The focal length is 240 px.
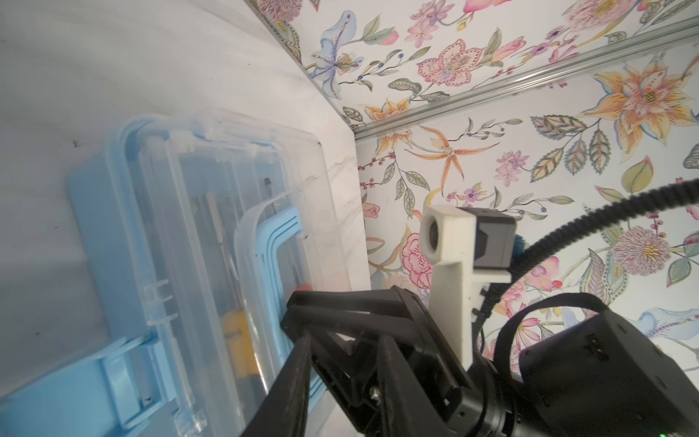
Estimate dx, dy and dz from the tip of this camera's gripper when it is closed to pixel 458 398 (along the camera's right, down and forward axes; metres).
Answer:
(0.057, 0.036, 0.029)

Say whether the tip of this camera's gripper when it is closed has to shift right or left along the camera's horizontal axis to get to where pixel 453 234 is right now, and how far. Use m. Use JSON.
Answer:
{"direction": "right", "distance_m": 0.061}

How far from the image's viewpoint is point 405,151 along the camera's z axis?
79.5 centimetres

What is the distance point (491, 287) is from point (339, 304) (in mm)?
100

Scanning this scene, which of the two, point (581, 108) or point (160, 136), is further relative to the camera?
point (581, 108)

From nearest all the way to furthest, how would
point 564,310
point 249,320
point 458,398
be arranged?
point 458,398 → point 249,320 → point 564,310

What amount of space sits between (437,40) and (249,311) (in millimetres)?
618

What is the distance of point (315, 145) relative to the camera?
510 millimetres

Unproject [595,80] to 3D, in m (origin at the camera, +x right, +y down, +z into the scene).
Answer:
(0.639, -0.315, 0.626)

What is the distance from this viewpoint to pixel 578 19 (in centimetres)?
52.5

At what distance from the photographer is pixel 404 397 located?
6.5 centimetres

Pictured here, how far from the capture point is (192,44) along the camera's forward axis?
0.271 meters

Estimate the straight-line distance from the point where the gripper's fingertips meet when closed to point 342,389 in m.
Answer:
0.073

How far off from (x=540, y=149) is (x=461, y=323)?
71.4 cm

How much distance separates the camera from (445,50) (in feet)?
1.848

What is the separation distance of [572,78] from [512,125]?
0.171 m

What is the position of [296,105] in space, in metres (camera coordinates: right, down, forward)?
(-0.094, -0.190, 0.467)

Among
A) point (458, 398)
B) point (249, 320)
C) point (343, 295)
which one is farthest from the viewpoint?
point (343, 295)

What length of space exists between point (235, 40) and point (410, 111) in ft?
1.866

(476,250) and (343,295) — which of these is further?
(343,295)

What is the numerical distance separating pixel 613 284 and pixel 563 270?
92 millimetres

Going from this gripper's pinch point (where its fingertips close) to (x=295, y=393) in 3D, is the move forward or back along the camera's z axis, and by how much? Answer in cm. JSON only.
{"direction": "back", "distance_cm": 2.7}

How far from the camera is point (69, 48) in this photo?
0.573 ft

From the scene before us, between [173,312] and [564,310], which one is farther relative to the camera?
[564,310]

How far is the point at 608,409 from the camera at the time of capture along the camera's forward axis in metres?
0.124

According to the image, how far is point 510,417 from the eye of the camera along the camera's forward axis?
158mm

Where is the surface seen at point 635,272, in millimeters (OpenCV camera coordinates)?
(652, 126, 551)
